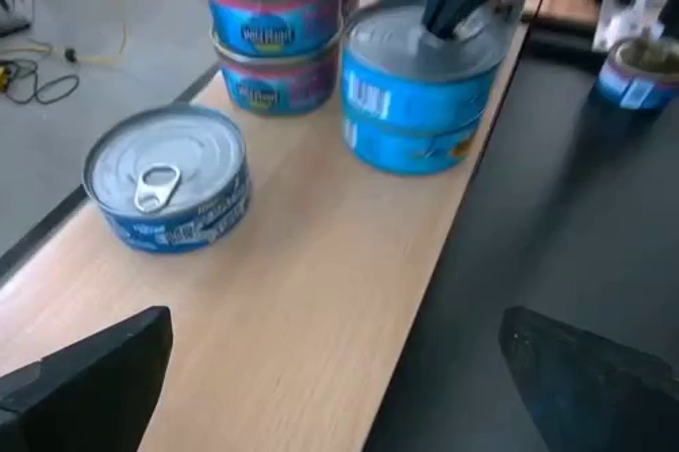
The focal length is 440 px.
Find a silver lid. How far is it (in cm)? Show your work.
Location: (392, 45)
Opposite edges: (346, 42), (503, 45)
Span in the image = sqrt((503 - 346)**2 + (45 - 42)**2) = 157 px
True span ~ 8.0 cm
Distance from the camera = focal length * true span / span in the image = 440 * 8.0 / 157 = 22.4 cm
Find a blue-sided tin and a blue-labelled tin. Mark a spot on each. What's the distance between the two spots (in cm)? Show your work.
Blue-sided tin: at (167, 175), depth ~ 22.6 cm
Blue-labelled tin: at (417, 76), depth ~ 21.4 cm
Offset across the image ~ 13.4 cm
Depth offset = 22.6 - 21.4 = 1.2 cm
Total distance = sqrt(offset across the image**2 + depth offset**2) = sqrt(13.4**2 + 1.2**2) = 13.5 cm
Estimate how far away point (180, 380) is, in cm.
19.3
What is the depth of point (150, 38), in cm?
226.1
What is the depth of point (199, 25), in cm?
231.6
